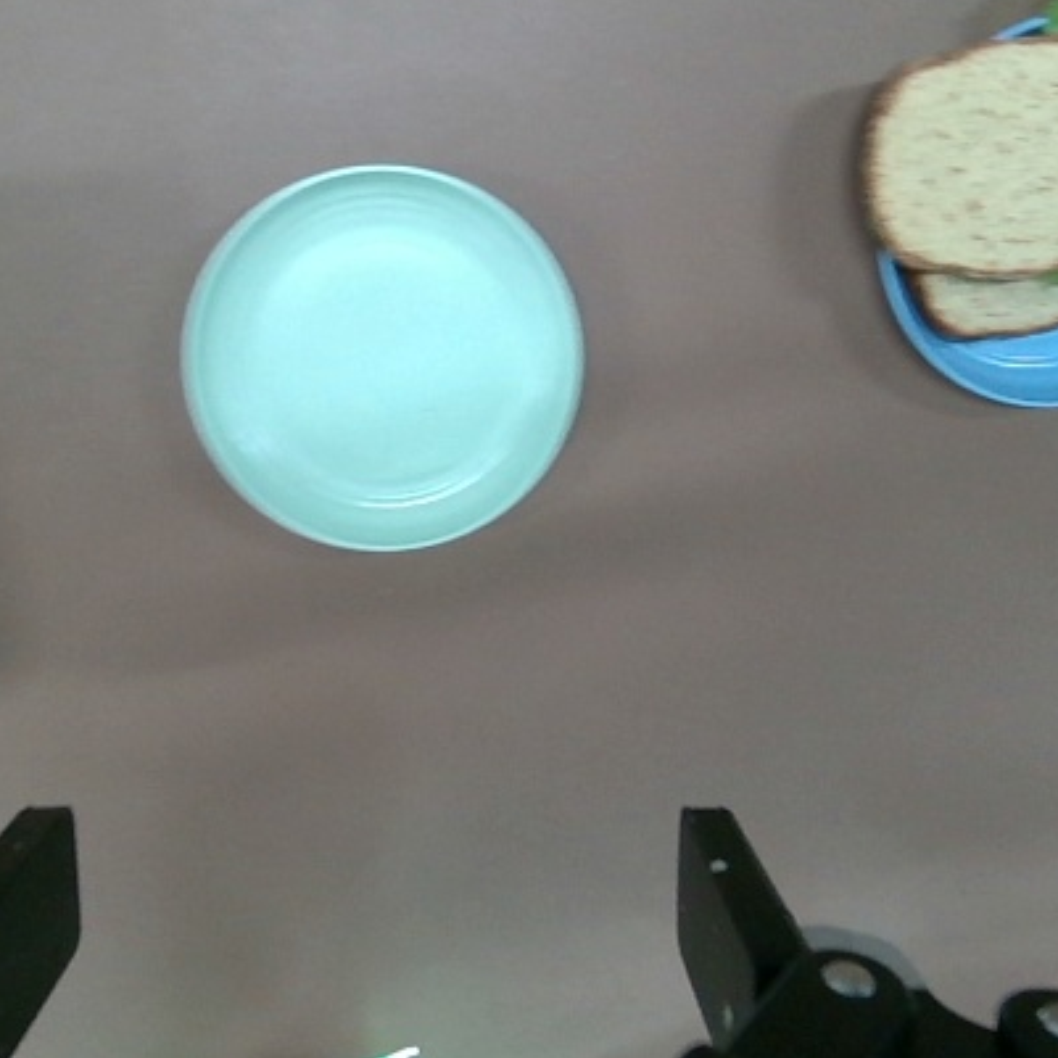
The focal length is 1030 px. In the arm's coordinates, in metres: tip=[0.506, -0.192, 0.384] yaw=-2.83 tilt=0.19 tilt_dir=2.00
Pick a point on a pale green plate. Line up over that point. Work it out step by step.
Pale green plate: at (381, 352)
Where the gripper would land: (408, 357)
Offset right in the image ≈ -0.015 m
Offset up in the image ≈ 0.004 m
Image right, in the arm's axes = (cos(yaw), sin(yaw)) = (cos(-2.83), sin(-2.83)) = (-0.952, -0.307)
Image up, in the arm's axes = (-sin(yaw), cos(yaw)) = (0.307, -0.952)
Move = offset right × image right + offset up × image up = -0.015 × (-0.952, -0.307) + 0.004 × (0.307, -0.952) = (0.016, 0.001) m
Target = tip + move = (0.506, -0.192) + (0.016, 0.001) = (0.522, -0.191) m
Distance to move = √(0.016² + 0.001²) = 0.016 m
Lined up before moving (within 0.02 m)? 0.016 < 0.02, so yes
